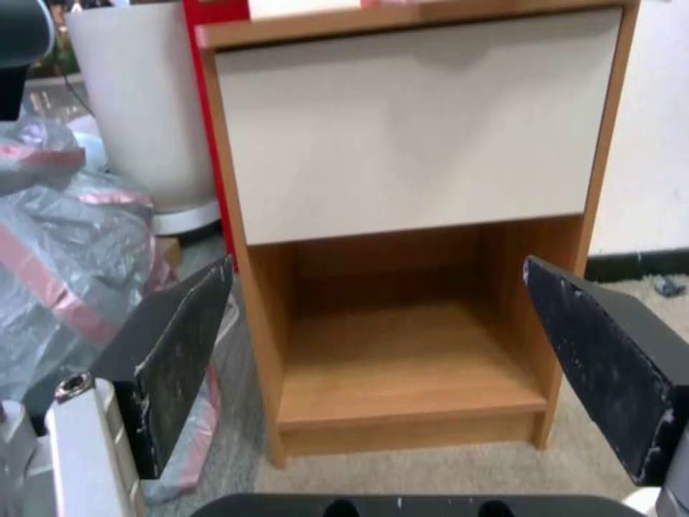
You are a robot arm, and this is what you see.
Query: what is distance between the surface at column 114, row 138 and the surface at column 424, row 346
Result: 0.828 m
Query: Range to the surface at column 424, row 346?
Result: 0.556 m
Query: What's the distance from my viewpoint to the surface at column 71, row 343?
Result: 0.453 m
Query: What's the range from the camera to the surface at column 184, row 485?
Result: 0.470 m
